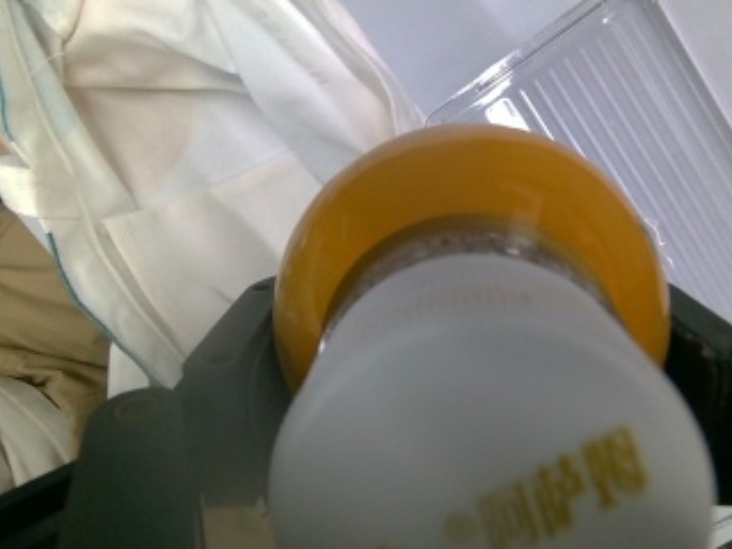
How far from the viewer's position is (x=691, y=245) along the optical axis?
0.287 metres

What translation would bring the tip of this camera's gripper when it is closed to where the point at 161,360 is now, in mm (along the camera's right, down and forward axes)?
(-127, 40, 165)

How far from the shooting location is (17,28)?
0.907 feet

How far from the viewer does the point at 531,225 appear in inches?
3.00

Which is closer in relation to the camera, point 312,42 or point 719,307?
point 312,42

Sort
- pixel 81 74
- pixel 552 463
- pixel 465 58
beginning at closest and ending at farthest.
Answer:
pixel 552 463 → pixel 465 58 → pixel 81 74

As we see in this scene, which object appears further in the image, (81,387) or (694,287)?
(81,387)

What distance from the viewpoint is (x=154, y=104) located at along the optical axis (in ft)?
1.079

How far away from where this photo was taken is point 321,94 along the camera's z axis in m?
0.229

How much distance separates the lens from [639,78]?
0.896 ft

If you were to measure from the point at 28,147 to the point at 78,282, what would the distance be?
0.070 m

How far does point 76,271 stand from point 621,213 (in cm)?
27.0

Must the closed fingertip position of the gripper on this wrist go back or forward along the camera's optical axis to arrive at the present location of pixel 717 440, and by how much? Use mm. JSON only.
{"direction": "back", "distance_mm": 42}

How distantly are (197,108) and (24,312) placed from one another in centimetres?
28.2

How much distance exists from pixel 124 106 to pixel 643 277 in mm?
342

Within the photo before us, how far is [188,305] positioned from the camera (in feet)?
1.028

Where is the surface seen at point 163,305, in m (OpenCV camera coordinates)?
(-0.117, 0.018, 0.301)

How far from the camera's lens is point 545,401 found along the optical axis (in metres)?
0.050

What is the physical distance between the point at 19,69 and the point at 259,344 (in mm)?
272

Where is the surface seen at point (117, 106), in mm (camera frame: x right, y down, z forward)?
(-159, -108, 333)

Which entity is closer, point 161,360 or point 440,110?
point 161,360

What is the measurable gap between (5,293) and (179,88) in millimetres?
289

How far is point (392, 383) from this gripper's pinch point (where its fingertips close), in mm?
60

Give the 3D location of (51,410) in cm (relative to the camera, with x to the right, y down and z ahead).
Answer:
(-27.5, 12.0, 45.9)

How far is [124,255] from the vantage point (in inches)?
11.76

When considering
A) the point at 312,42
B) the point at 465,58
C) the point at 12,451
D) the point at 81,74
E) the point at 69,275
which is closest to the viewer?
the point at 312,42

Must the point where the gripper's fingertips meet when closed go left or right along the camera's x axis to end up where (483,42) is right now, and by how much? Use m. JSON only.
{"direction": "right", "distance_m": 0.051}
